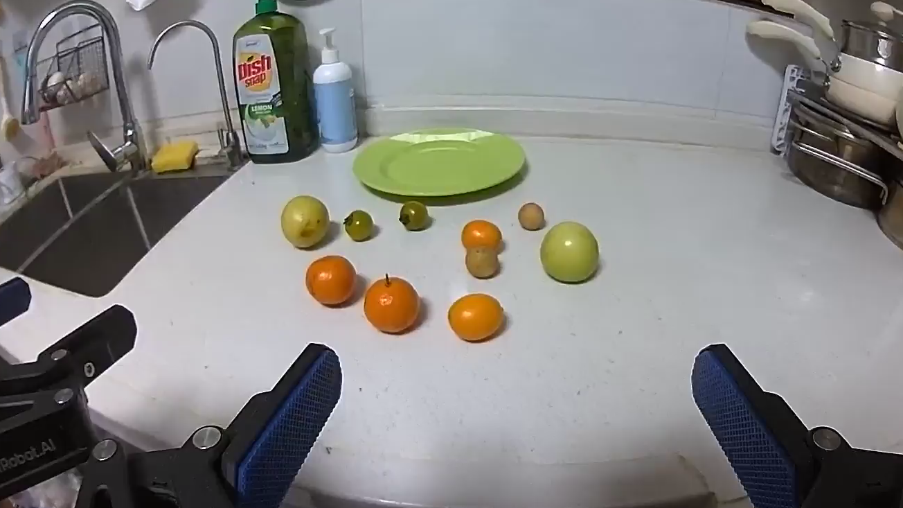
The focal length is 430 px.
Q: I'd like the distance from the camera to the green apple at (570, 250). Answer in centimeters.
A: That's 33.6 centimeters.
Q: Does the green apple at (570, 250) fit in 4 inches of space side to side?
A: Yes.
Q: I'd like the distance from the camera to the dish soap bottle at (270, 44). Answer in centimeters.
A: Its depth is about 48.0 centimeters.
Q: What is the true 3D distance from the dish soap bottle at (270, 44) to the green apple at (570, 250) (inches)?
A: 19.1 inches
